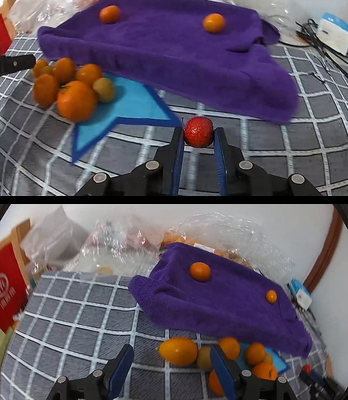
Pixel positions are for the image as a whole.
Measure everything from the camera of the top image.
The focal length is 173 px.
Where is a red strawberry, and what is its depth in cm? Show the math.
Pixel: (198, 132)
Edges: (198, 115), (198, 148)
Apparent span = 148 − 115 = 33 px
True span ≈ 2.3 cm
Depth = focal length × true span / apparent span = 173 × 2.3 / 33 = 12.1 cm
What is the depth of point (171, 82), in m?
0.173
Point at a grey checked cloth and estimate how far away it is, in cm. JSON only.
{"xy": [266, 162], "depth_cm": 13.0}
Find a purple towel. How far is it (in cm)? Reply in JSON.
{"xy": [167, 49], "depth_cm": 22.8}
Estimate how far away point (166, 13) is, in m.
0.317
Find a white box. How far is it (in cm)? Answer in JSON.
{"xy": [334, 33], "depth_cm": 28.3}
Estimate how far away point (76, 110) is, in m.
0.129
